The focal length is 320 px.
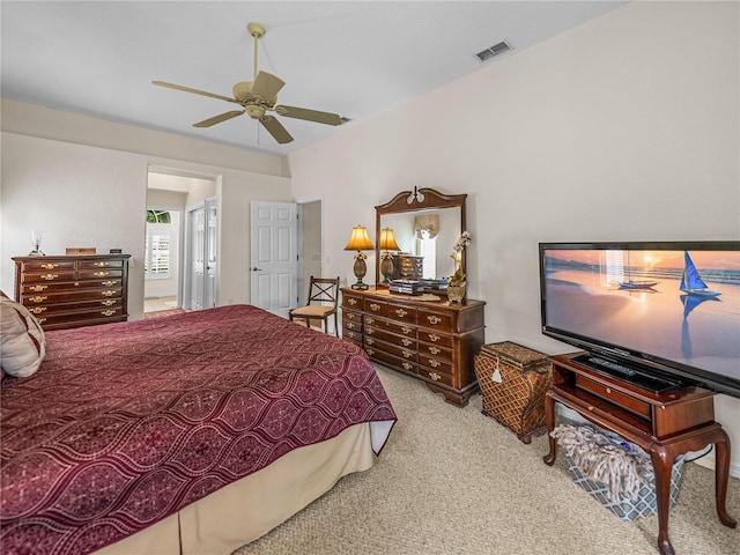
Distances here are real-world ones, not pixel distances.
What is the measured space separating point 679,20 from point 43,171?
6.10m

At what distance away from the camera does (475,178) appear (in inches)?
124

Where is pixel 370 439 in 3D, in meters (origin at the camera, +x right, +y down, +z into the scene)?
(0.00, 0.98, 1.94)

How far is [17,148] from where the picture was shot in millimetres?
3674

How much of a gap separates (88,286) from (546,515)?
473 cm

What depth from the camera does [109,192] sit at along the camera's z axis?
425 cm

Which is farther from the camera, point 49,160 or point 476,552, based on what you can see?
point 49,160

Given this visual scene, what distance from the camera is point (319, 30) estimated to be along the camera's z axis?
2.56 m

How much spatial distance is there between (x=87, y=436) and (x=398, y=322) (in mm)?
2429

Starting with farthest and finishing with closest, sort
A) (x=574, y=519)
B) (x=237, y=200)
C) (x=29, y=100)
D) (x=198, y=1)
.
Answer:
1. (x=237, y=200)
2. (x=29, y=100)
3. (x=198, y=1)
4. (x=574, y=519)

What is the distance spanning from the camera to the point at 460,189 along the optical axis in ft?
10.7

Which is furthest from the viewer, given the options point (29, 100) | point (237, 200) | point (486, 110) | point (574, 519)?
point (237, 200)

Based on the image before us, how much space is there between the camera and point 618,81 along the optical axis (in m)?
2.29

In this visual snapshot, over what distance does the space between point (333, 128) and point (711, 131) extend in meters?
3.96

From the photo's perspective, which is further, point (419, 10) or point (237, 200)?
point (237, 200)

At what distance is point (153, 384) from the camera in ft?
4.61

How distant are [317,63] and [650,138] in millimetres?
2723

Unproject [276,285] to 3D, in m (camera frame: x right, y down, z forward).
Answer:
(-1.63, 0.13, 5.65)

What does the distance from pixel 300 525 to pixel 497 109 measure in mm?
3438

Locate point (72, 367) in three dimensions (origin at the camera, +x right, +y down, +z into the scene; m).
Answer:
(-1.47, 0.44, 1.59)

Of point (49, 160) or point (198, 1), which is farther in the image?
point (49, 160)

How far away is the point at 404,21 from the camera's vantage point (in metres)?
2.46

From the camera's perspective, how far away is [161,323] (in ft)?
8.18
